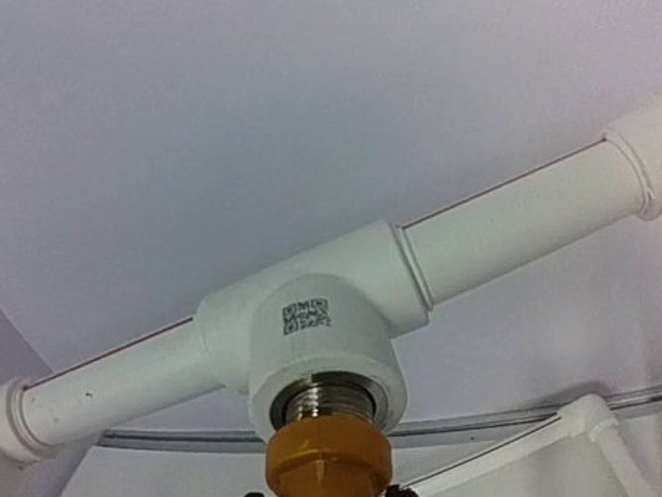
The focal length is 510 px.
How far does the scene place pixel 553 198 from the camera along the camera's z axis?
138mm

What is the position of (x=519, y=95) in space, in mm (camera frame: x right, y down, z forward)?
(144, -117, 359)

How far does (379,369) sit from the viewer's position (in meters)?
0.12

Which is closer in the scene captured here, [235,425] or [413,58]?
[413,58]

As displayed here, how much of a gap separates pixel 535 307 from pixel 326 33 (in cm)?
31.4

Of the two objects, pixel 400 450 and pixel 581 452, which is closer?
pixel 581 452

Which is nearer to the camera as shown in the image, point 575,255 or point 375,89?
point 375,89

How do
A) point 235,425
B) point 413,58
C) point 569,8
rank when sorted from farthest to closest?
1. point 235,425
2. point 413,58
3. point 569,8

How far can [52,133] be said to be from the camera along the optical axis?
1.655 ft

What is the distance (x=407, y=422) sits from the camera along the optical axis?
60.2cm

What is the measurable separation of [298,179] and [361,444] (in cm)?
37.5

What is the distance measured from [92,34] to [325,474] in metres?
0.47

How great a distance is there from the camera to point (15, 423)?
14.8 cm

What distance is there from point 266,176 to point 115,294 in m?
0.30

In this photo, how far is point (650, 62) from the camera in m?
0.31

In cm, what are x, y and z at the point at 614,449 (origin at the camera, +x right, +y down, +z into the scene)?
(28.3, 19.8, 42.6)

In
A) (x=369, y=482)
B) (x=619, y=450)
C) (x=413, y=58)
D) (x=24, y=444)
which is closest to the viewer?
(x=369, y=482)

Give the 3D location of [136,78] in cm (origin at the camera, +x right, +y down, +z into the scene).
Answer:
(-18.4, -16.1, 44.0)

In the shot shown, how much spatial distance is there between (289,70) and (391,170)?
0.12 metres

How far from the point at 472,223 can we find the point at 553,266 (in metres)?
0.34

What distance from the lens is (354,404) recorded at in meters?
0.11

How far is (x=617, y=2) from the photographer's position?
0.30 meters

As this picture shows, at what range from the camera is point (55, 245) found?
0.61 m
